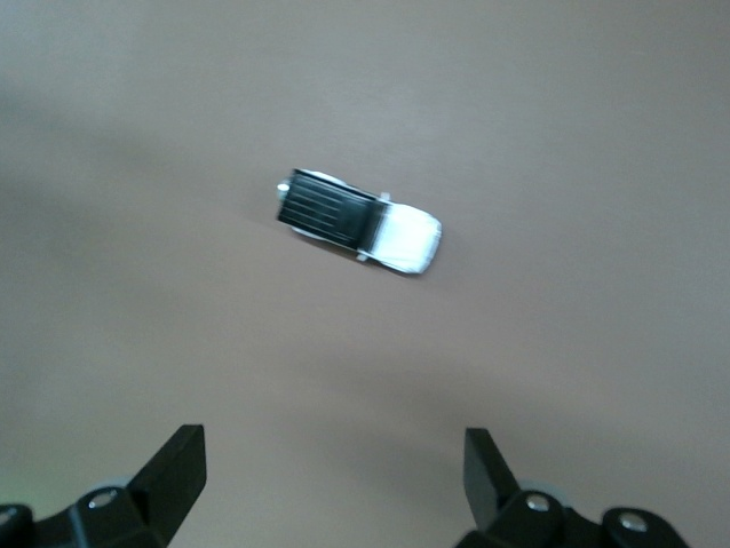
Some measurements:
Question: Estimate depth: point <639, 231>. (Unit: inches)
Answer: I'd say 14.0 inches.

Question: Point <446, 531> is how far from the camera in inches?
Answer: 15.4 inches from the camera.

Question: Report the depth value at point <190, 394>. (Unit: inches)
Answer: I'd say 16.6 inches.

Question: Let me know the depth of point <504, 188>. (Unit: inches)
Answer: 14.5 inches or so.

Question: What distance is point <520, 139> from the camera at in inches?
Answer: The depth is 14.4 inches.

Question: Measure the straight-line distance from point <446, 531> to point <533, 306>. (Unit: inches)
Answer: About 8.5 inches, straight-line.

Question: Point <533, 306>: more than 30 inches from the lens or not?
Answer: no

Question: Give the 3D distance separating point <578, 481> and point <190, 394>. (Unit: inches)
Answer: Straight line: 14.1 inches.

